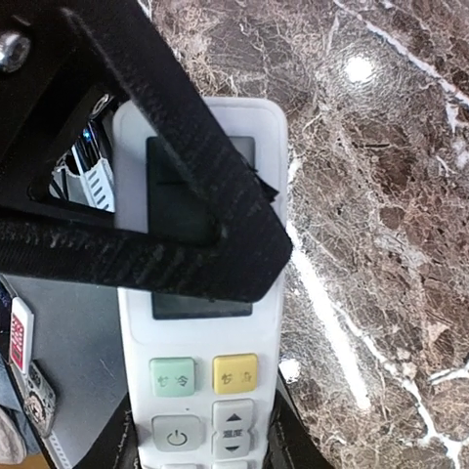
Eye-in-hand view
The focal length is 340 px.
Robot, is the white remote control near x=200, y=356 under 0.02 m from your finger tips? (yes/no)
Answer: No
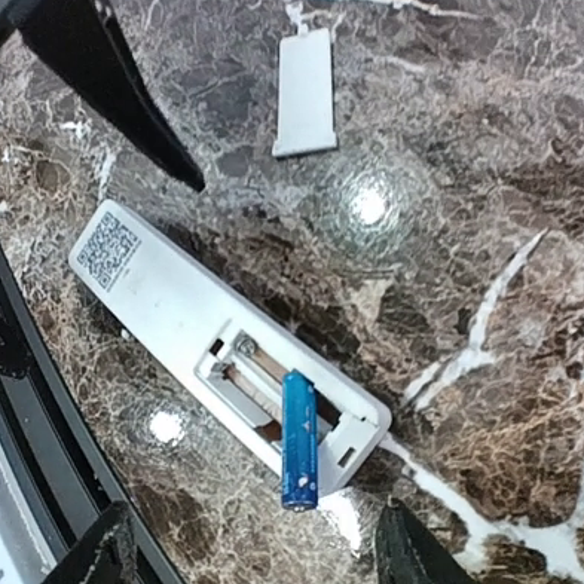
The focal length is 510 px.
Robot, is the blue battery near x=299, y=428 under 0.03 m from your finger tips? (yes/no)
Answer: No
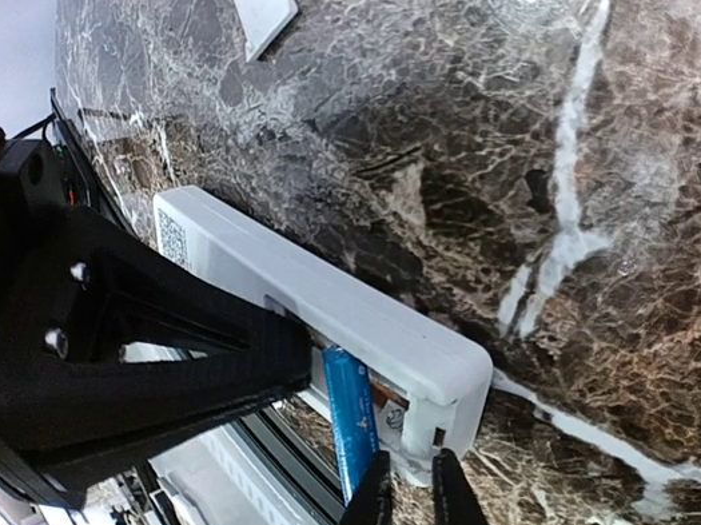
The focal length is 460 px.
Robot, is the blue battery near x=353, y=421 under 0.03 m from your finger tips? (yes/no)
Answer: Yes
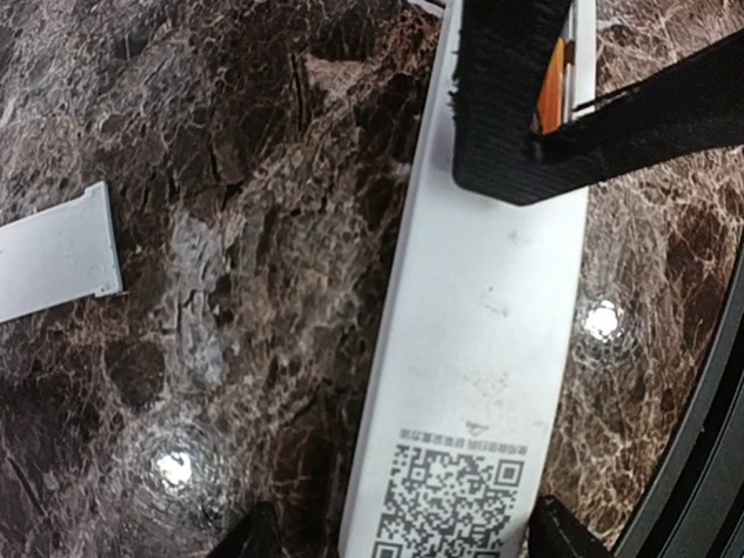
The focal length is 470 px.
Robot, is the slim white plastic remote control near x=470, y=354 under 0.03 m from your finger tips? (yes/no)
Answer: No
